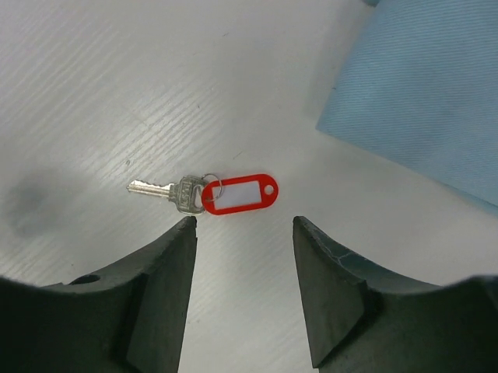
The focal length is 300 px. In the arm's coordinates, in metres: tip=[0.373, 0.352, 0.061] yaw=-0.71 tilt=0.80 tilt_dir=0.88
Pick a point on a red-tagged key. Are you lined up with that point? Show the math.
Red-tagged key: pixel (254, 192)
Spot straight below the gripper: (246, 207)
Error right in the image ≈ 0.006 m
Error up in the image ≈ 0.010 m
Image right, in the arm's axes = (cos(yaw), sin(yaw)) = (cos(-0.71), sin(-0.71)) = (0.758, -0.652)
Image up, in the arm's axes = (-sin(yaw), cos(yaw)) = (0.652, 0.758)
Move = error right · image right + error up · image up = 0.006 · (0.758, -0.652) + 0.010 · (0.652, 0.758) = (0.011, 0.004) m
Target = tip + move = (0.373, 0.352) + (0.011, 0.004) = (0.384, 0.356) m
Length of the move = √(0.011² + 0.004²) = 0.012 m
Lined up (within 0.02 m)? 0.012 < 0.02, so yes
